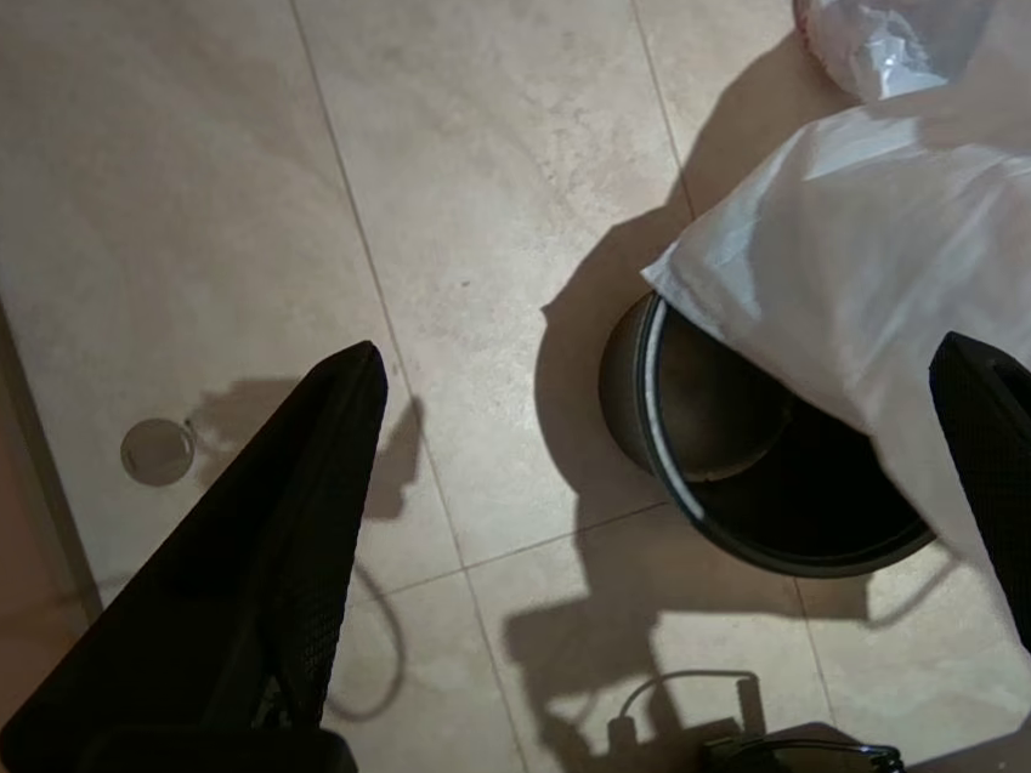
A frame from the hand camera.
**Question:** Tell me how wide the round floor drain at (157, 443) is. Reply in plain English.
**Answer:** Side to side, the width of the round floor drain at (157, 443) is about 2.3 inches.

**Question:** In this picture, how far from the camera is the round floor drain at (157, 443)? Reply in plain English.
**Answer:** Measured from the camera, the round floor drain at (157, 443) is 27.3 inches away.

